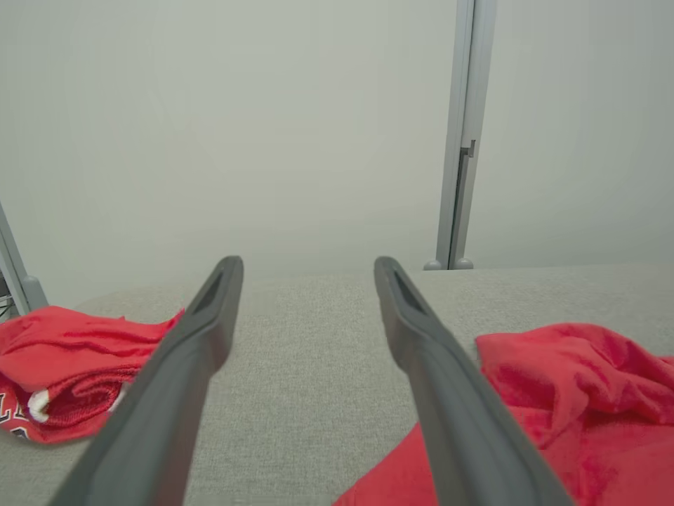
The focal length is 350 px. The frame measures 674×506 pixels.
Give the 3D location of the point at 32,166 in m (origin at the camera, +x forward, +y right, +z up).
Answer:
(0.671, -0.645, 0.182)

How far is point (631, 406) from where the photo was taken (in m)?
0.237

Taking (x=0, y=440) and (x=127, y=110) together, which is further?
(x=127, y=110)

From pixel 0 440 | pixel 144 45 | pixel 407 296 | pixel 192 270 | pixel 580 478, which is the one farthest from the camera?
pixel 192 270

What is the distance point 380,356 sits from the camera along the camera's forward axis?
1.045ft

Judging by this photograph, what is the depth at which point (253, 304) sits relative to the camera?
41.4 centimetres

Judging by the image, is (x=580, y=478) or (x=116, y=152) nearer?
(x=580, y=478)

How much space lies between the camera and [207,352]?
0.249 ft

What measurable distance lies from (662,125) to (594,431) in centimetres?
75.8

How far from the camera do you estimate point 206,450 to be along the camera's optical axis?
0.779 feet

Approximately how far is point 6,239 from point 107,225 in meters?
0.268

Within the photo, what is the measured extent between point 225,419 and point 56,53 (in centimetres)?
74.8

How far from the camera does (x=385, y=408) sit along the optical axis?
26.6 centimetres

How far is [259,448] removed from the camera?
23.8 cm

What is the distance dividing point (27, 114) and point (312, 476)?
0.844 metres

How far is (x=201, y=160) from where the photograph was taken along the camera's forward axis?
26.85 inches

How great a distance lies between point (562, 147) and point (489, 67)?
0.734ft

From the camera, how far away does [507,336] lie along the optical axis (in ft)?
0.977

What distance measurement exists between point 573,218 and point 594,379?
66.7 centimetres

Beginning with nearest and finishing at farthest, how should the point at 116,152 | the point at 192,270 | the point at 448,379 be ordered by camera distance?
1. the point at 448,379
2. the point at 116,152
3. the point at 192,270

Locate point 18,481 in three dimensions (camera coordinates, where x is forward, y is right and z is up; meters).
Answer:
(0.217, -0.220, -0.159)

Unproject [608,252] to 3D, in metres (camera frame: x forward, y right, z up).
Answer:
(0.797, 0.618, 0.001)

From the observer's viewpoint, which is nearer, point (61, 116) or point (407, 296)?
point (407, 296)
